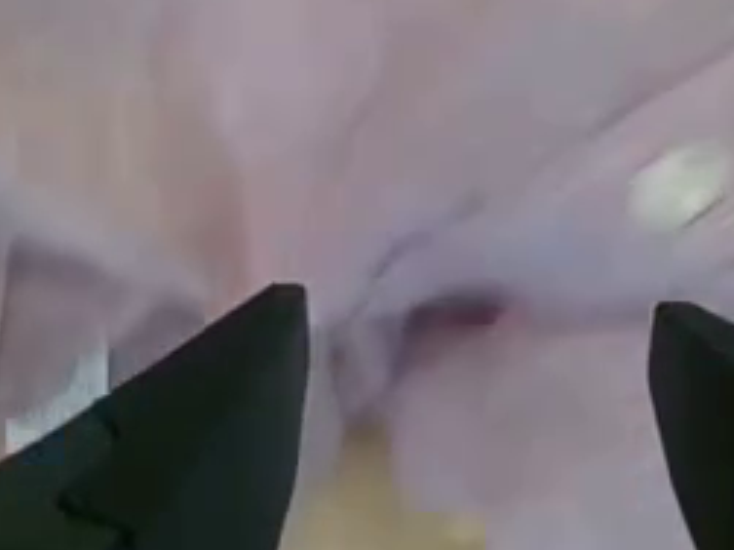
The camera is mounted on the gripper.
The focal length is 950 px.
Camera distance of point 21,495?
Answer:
It's about 63 mm away.
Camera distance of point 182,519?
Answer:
It's about 68 mm away.
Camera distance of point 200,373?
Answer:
It's about 84 mm away.
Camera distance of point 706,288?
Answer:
It's about 246 mm away.
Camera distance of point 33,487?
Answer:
It's about 65 mm away.
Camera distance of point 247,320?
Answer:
It's about 96 mm away.
